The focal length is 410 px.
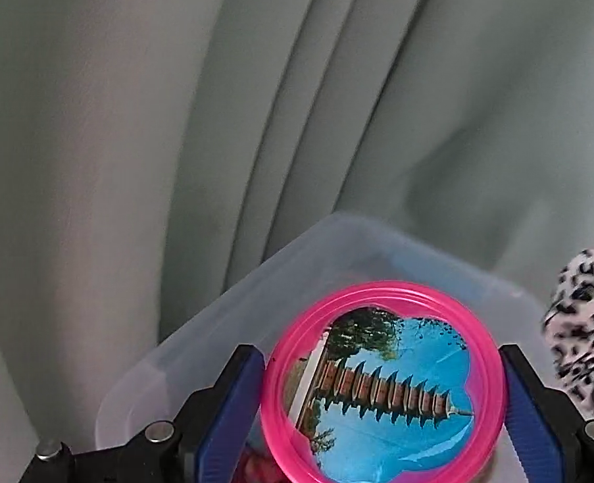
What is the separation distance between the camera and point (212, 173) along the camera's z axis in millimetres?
268

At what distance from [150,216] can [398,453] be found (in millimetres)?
200

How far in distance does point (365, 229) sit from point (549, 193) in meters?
0.209

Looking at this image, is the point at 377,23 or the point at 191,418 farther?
the point at 377,23

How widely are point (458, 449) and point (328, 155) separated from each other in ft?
1.011

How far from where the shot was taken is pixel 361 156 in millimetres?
418

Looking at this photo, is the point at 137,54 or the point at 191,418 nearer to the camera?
the point at 191,418

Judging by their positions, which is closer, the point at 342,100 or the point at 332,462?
the point at 332,462

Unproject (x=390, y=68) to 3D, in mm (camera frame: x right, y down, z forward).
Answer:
(86, -170, 365)

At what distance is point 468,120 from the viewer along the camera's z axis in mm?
374

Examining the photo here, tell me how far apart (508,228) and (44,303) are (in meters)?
0.429

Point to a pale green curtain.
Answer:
(376,24)

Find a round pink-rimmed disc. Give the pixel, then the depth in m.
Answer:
(385, 397), 0.097 m

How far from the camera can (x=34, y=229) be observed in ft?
0.579

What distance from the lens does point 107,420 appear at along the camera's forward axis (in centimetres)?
17.3

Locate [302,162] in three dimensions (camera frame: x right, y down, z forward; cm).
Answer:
(0.4, -7.0, 35.7)

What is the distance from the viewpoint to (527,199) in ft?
1.235

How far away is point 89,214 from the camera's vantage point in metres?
0.201

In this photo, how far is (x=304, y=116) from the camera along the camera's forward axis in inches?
12.59

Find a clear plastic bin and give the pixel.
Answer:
(166,374)
